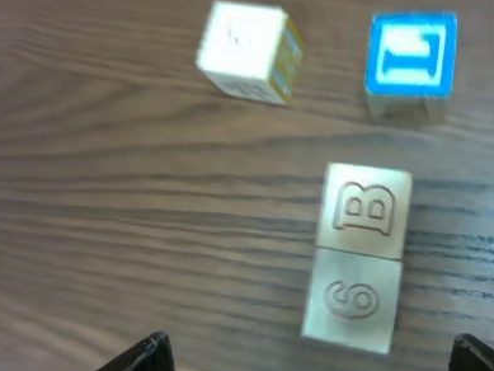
**Question:** Quick one: depth of the blue-faced cube seen at (412, 37) in inches? Digits only.
**Answer:** 5.7

**Question:** To grasp the pale block seen at (351, 315), what opening width is needed in inches? Digits only.
**Answer:** 1.1

**Question:** Tell me which of the pale block seen at (351, 315) and the goldfish-printed cream block seen at (252, 46) is more distant from the lens.
**Answer:** goldfish-printed cream block

**Question:** Quick check: width of the blue-faced cube seen at (412, 37) in inches? Digits only.
**Answer:** 1.2

